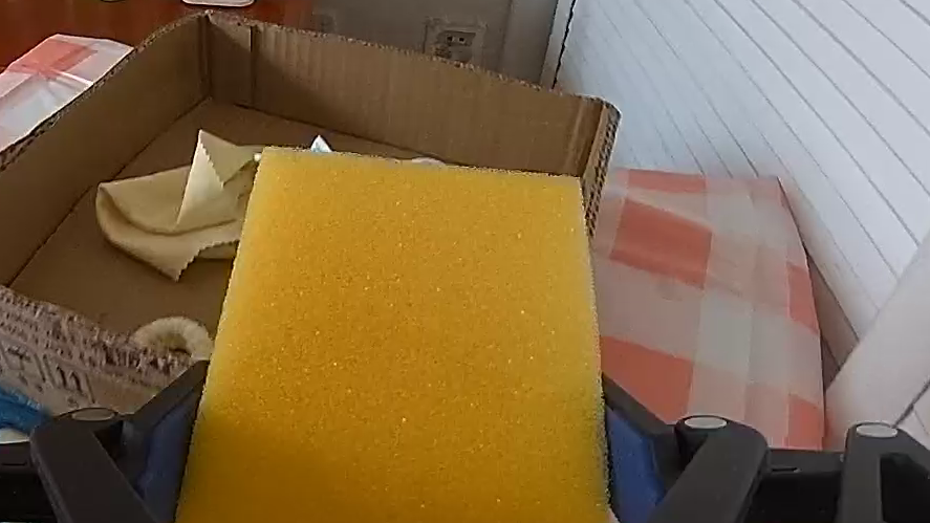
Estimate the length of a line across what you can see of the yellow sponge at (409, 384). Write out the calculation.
Physical size ≈ 6.0 cm
Opposite edges: (206, 384), (599, 384)
Apparent size = 599 - 206 = 393 px
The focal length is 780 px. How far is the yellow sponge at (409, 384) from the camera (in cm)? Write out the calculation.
Depth = focal length * physical size / apparent size = 780 * 6.0 / 393 = 11.9 cm
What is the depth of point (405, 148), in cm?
46.1
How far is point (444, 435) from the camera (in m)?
0.109
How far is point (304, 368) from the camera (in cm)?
11.5
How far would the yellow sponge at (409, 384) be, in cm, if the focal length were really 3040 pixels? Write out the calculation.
Depth = focal length * physical size / apparent size = 3040 * 6.0 / 393 = 46.4 cm
